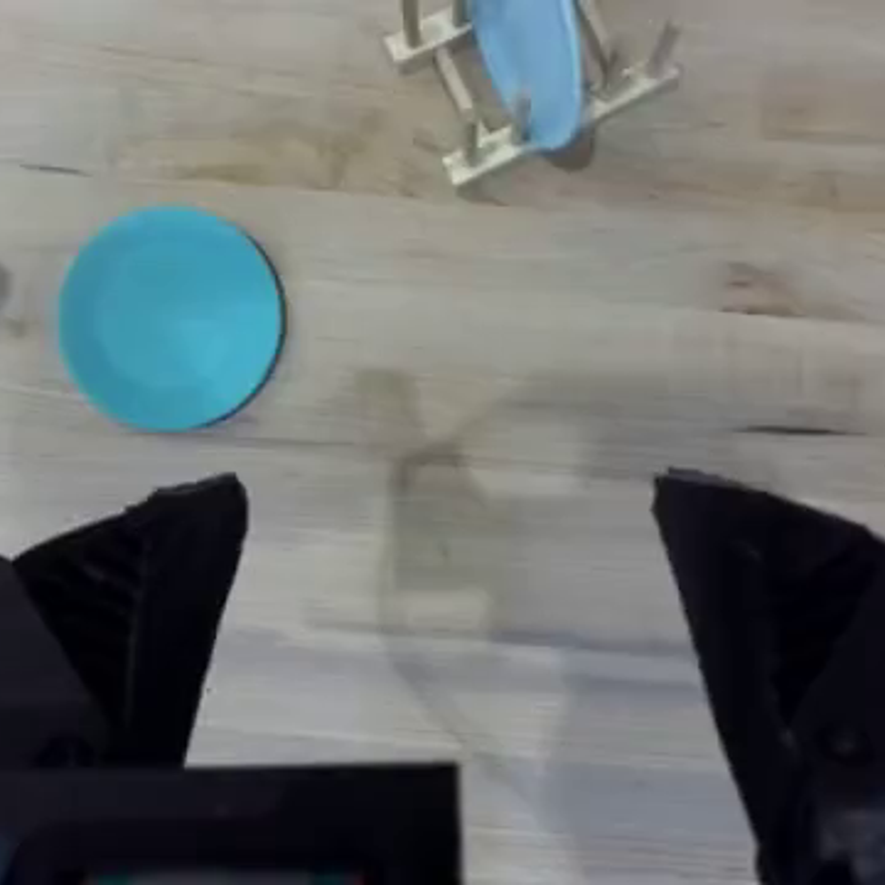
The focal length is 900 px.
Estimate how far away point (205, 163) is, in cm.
46.8
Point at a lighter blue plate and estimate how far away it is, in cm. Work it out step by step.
Pixel: (173, 306)
Endpoints: (60, 319), (283, 319)
Span in the image = 283 - 60 = 223 px
True span: about 11.6 cm
Distance from the camera = focal length * true span / span in the image = 900 * 11.6 / 223 = 46.8 cm
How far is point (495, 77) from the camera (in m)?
0.449
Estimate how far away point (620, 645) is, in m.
0.461
